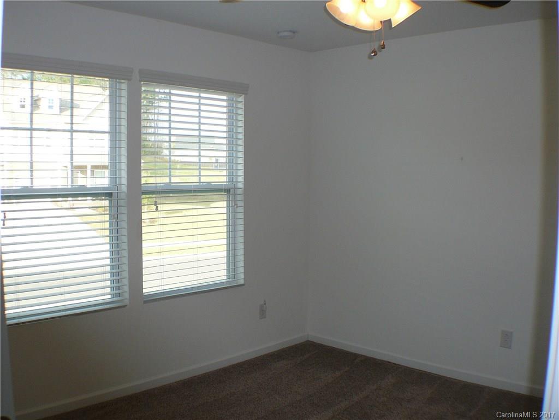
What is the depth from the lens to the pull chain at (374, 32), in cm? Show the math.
Edges: (377, 23), (373, 58)
Physical span across the line of sight ~ 14.2 cm
Span in the image = sqrt((377 - 373)**2 + (58 - 23)**2) = 35 px
Focal length ~ 760 px
Depth = focal length * physical span / span in the image = 760 * 14.2 / 35 = 308.3 cm
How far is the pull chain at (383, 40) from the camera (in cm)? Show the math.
Edges: (381, 21), (383, 50)
Physical span across the line of sight ~ 11.5 cm
Span in the image = sqrt((383 - 381)**2 + (50 - 21)**2) = 29 px
Depth = focal length * physical span / span in the image = 760 * 11.5 / 29 = 301.4 cm
